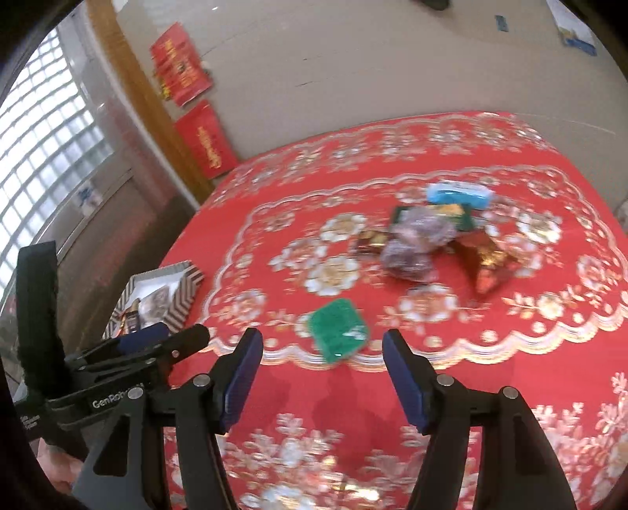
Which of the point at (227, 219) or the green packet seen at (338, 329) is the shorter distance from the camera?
the green packet seen at (338, 329)
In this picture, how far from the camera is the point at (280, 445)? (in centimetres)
16 cm
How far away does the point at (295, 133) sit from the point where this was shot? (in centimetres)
61 cm
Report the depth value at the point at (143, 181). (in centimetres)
58 cm
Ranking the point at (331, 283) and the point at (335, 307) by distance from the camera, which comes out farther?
the point at (331, 283)
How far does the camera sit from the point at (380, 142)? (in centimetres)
44 cm
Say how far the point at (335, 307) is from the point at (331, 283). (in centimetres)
5 cm
